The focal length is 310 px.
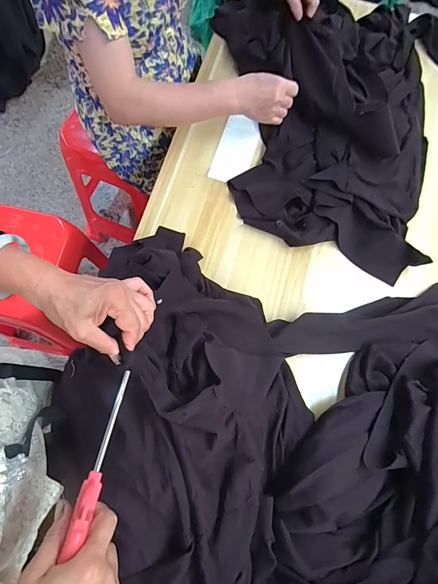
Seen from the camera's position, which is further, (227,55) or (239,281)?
(227,55)

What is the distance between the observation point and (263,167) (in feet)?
2.175

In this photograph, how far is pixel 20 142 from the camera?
142.1 cm

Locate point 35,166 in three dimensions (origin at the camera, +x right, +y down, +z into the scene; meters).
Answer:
(-0.815, -0.541, 1.396)

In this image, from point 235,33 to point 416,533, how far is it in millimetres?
953

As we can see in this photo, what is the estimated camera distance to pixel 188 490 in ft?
1.156

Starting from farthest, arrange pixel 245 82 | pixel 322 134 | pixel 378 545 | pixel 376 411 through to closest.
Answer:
1. pixel 322 134
2. pixel 245 82
3. pixel 376 411
4. pixel 378 545

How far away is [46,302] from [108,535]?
0.734 ft

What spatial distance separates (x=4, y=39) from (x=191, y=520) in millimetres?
1936

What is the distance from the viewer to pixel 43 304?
0.301 metres

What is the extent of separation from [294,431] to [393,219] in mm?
442

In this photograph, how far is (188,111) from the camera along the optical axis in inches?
22.89

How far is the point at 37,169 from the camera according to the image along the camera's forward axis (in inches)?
54.77

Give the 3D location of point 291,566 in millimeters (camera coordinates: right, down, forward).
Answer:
(93, 356, 374)

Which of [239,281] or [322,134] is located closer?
[239,281]

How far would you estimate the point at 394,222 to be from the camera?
638mm

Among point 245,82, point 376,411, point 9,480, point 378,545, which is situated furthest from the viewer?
point 245,82

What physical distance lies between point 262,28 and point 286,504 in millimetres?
889

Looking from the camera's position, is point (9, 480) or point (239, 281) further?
point (239, 281)

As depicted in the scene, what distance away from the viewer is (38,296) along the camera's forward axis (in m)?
0.300

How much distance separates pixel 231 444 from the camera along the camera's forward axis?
414 millimetres

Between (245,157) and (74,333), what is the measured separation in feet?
1.718

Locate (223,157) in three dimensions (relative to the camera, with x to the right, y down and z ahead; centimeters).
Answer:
(0.6, -26.9, 67.5)
